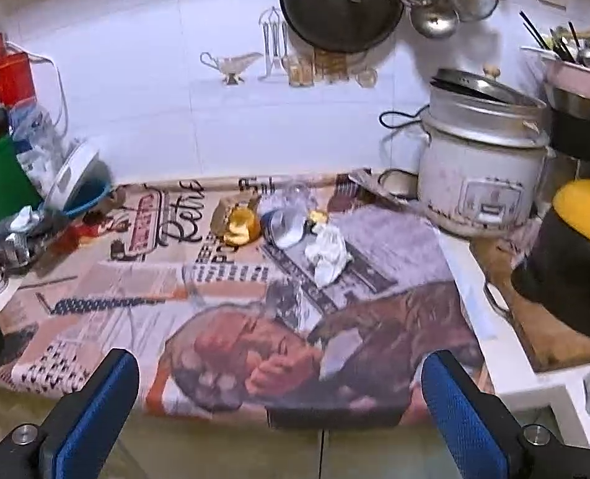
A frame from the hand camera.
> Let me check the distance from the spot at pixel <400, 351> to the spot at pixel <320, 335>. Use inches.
4.0 in
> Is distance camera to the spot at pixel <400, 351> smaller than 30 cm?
no
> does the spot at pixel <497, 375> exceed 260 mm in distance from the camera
yes
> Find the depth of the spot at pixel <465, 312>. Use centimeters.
48.6 cm
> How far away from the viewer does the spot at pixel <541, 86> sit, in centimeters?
68.7 cm
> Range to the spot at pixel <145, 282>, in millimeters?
572 mm
